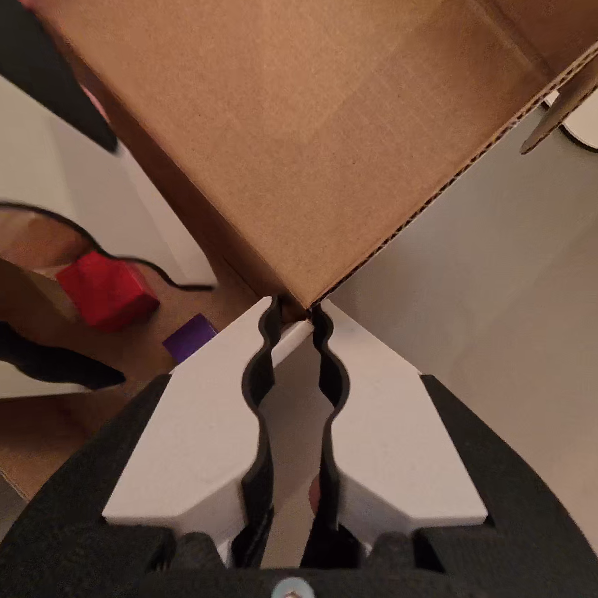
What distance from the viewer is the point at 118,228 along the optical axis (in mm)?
98

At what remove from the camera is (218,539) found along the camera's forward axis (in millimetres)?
66

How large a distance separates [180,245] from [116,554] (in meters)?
0.081

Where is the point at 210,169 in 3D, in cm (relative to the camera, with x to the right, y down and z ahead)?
(-3.0, -4.2, 13.2)

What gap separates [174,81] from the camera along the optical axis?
134 millimetres

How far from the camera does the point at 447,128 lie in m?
0.126

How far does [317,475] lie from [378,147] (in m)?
0.138

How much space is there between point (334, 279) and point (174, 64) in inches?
3.45

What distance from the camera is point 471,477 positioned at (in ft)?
0.220

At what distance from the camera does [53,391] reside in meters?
0.114

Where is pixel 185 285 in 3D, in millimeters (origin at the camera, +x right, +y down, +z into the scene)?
(-36, -4, 122)

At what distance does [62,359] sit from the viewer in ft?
0.400

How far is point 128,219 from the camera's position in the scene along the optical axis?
0.321 ft

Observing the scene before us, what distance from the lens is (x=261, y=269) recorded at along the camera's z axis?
0.140 metres

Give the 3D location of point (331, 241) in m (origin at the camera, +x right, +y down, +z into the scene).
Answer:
(0.011, -0.018, 0.129)

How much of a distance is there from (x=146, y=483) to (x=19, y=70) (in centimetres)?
7.6
